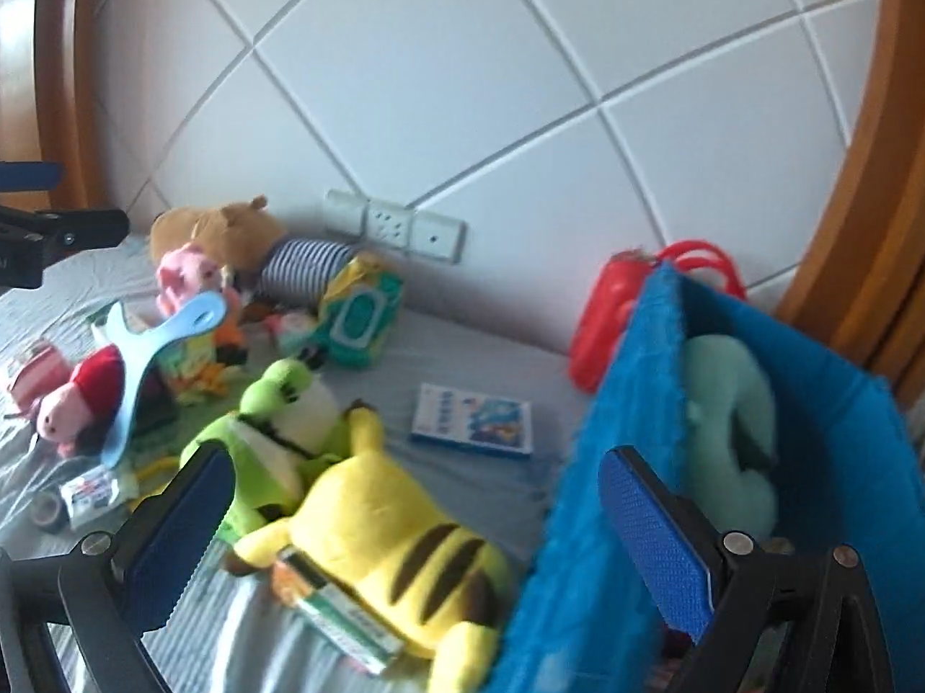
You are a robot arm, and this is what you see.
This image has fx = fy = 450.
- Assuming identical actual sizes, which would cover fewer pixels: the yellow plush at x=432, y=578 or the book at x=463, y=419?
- The book
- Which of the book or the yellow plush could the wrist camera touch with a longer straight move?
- The book
